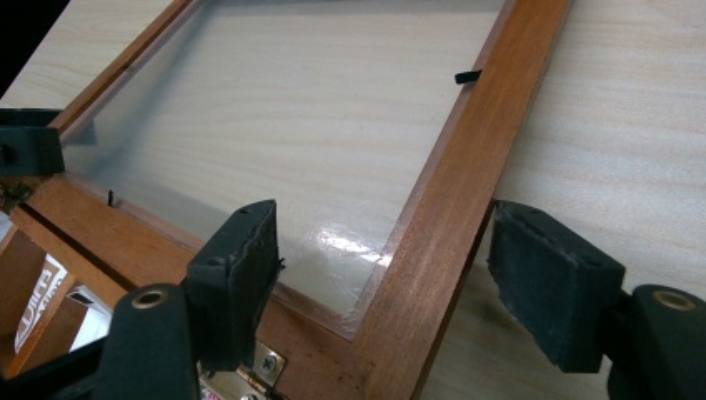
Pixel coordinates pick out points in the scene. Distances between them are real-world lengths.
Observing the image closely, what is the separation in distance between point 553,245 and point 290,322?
5.8 centimetres

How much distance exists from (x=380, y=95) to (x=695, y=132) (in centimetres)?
11.5

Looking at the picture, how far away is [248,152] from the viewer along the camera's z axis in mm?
195

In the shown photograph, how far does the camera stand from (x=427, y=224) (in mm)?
96

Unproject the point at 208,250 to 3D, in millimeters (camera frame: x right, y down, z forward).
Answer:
(-28, 10, 71)

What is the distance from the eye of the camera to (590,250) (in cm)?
6.5

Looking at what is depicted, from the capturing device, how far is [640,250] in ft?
0.356

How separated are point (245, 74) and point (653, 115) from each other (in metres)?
0.202

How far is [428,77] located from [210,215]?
0.129 metres

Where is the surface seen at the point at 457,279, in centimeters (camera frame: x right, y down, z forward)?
(2.5, 1.9, 8.6)

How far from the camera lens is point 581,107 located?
0.431 feet

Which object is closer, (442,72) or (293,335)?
(293,335)

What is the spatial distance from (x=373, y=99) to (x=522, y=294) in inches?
4.74

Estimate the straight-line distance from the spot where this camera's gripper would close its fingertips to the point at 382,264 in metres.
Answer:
0.034

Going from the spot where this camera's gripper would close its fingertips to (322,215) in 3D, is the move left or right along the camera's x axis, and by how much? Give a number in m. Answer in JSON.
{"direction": "left", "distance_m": 0.022}

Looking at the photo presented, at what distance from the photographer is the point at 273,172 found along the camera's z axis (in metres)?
0.182

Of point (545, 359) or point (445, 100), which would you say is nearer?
point (545, 359)

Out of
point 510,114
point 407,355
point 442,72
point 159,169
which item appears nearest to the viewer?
point 407,355

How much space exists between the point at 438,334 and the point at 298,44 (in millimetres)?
185

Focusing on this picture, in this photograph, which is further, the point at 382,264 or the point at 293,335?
the point at 382,264

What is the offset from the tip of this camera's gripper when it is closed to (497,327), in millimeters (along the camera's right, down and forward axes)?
(38, 35, 4)

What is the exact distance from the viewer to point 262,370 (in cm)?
8.6

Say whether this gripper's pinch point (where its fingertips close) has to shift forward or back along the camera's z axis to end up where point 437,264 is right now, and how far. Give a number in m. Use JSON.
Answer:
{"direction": "back", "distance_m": 0.023}

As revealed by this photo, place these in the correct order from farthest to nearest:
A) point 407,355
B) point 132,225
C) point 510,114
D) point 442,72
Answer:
point 442,72, point 132,225, point 510,114, point 407,355

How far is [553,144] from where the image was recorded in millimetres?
131

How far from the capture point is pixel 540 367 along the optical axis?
0.354 feet

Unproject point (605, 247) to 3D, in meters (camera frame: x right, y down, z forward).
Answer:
(0.079, 0.015, 0.112)
